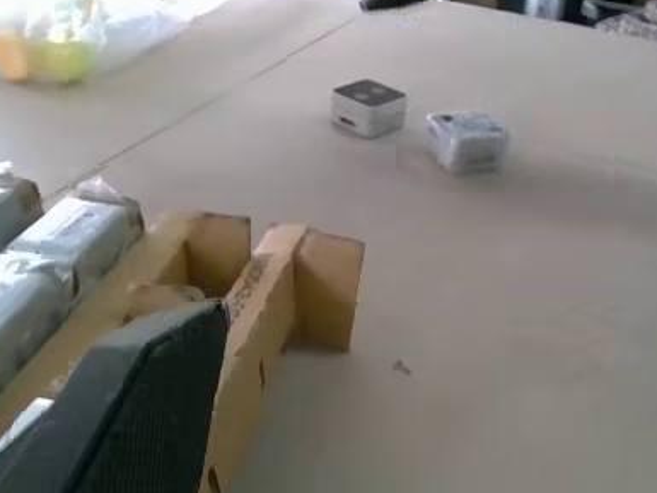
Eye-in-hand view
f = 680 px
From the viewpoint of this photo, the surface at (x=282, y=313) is 0.25 m away.
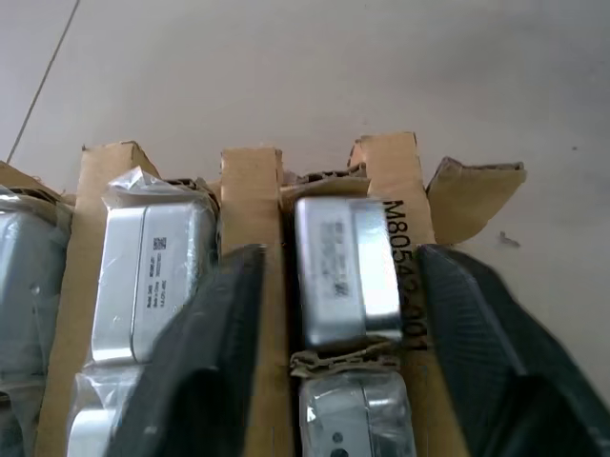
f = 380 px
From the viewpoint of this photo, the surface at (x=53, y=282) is 0.10 m away.
